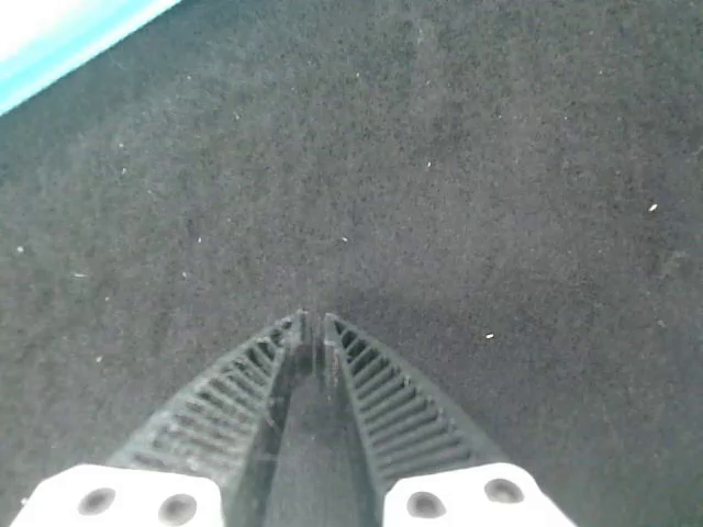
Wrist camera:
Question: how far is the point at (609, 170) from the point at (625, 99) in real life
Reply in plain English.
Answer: The segment joining the point at (625, 99) and the point at (609, 170) has a length of 2.3 centimeters.

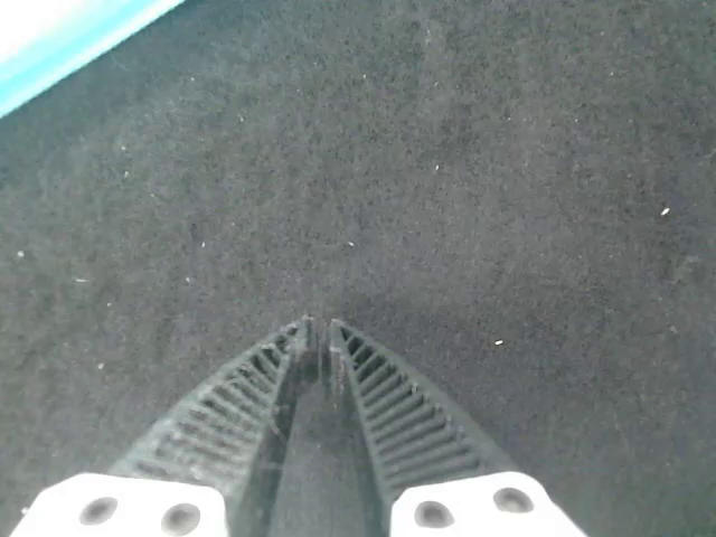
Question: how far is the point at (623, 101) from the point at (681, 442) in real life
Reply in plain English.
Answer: The segment joining the point at (681, 442) and the point at (623, 101) has a length of 10.1 centimeters.

